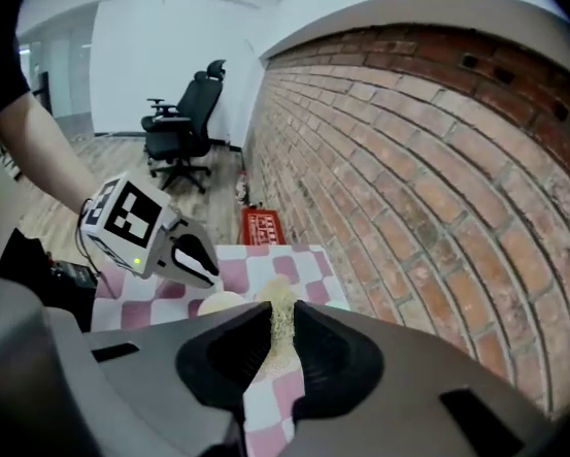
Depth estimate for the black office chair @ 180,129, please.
102.6cm
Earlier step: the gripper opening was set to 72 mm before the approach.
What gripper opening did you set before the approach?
I set the gripper opening to 72 mm before the approach.
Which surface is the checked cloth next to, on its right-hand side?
The checked cloth is next to the brick wall.
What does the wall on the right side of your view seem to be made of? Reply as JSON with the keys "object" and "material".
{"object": "wall", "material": "brick"}
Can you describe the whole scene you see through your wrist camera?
I see a room with a brick wall on the right, a white wall at the back and a black office chair on the floor. Below is a pink and white checked cloth, with my dark gripper jaws around something pale and tan in front of it. On the left, a person's arm reaches in beside a white device with black and white square markers.
